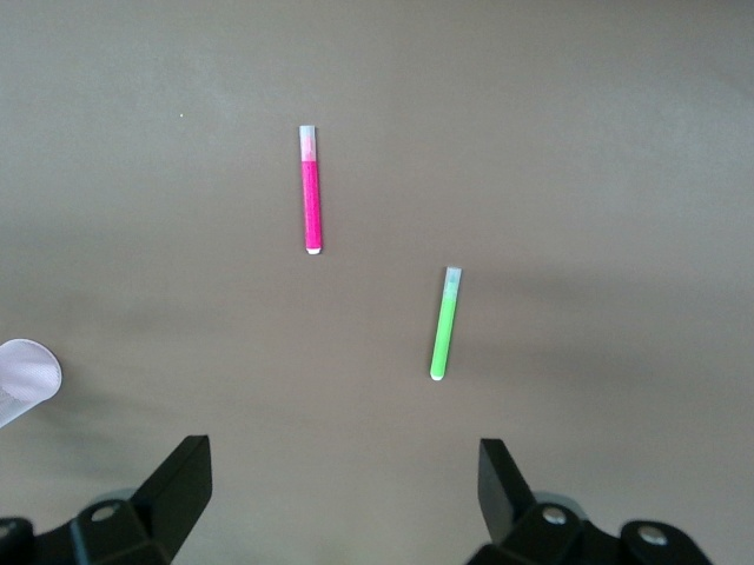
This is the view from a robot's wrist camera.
A cursor meant for the magenta pen seen at x=311, y=188 was placed on the light green pen seen at x=444, y=323 by mistake. Which direction, as seen in this photo, corrects it: right or left?
=> left
Scanning the photo from top to bottom, which of the light green pen seen at x=444, y=323 or the magenta pen seen at x=311, y=188 would you reach first?
=> the magenta pen
To touch the light green pen seen at x=444, y=323 and then the magenta pen seen at x=311, y=188, should the gripper travel to the right or left?
=> left
